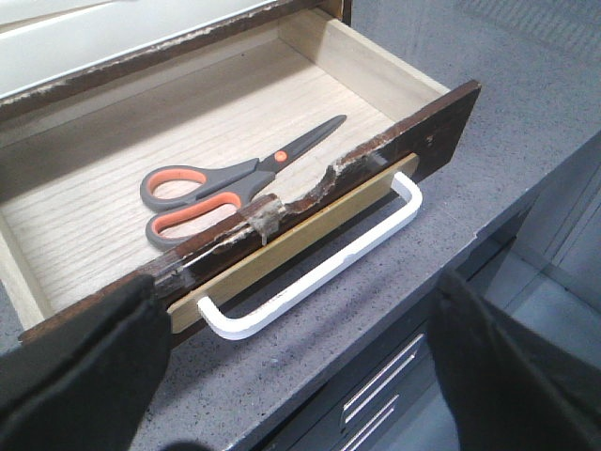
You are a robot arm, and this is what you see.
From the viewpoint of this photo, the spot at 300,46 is 46.4 centimeters away.
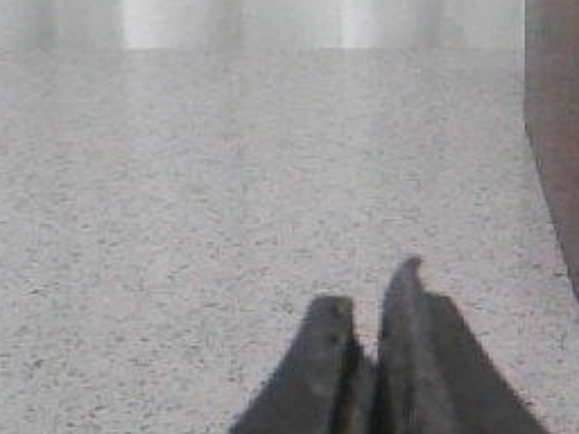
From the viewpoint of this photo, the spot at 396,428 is 10.6 centimeters away.
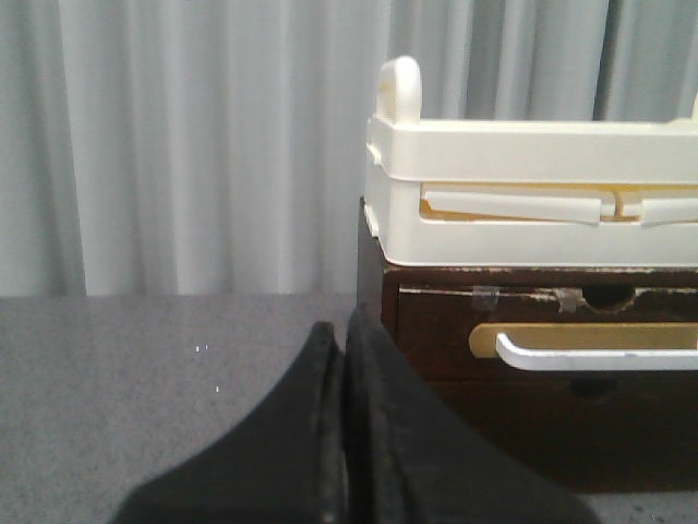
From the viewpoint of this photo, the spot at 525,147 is 38.2 centimeters away.
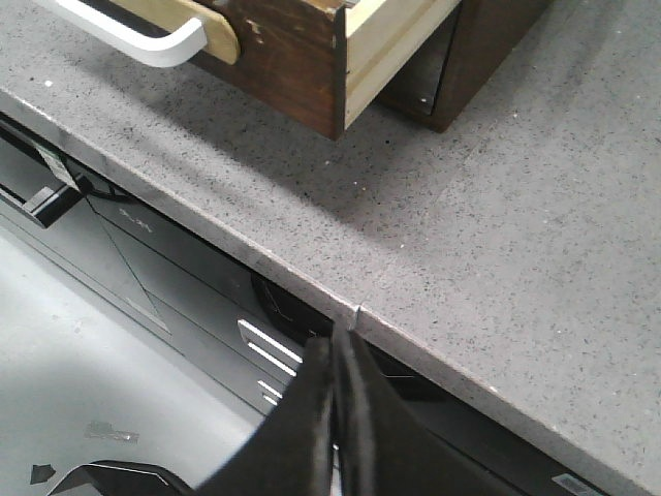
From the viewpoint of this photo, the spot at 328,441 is 7.7 centimeters away.
